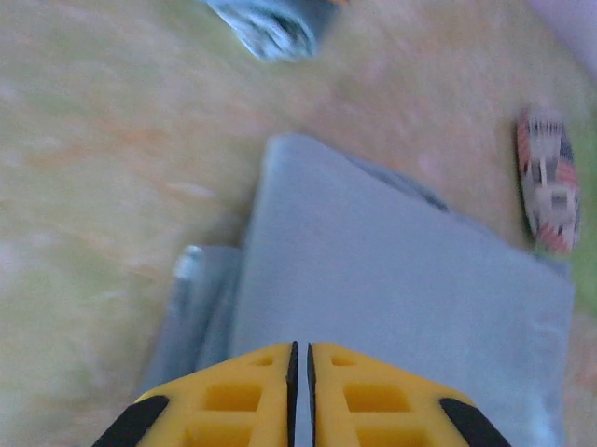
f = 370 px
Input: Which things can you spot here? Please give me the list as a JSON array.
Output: ["yellow gripper with black edges", "large blue-grey folded fabric", "blue-grey folded material at the left", "blue-grey bundle at the top", "small oblong item with a red, white and dark pattern", "pale purple surface in the corner", "mottled beige-green surface"]
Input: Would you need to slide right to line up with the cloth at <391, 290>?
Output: yes
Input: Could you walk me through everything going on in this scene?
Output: A yellow gripper with black edges reaches in over a large, flat, blue-grey piece that looks like folded fabric, with more blue-grey folded material beside it and at the top. A small oblong item with a red, white and dark pattern lies at the right, and a pale purple surface shows in the top right corner. Everything rests on a mottled beige and greenish surface, and the picture is rather blurry.
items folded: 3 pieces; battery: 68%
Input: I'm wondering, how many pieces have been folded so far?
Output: 3 pieces
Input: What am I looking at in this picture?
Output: A blurry view past a yellow gripper of blue-grey folded fabric and a small patterned oblong item on a mottled beige-green surface.
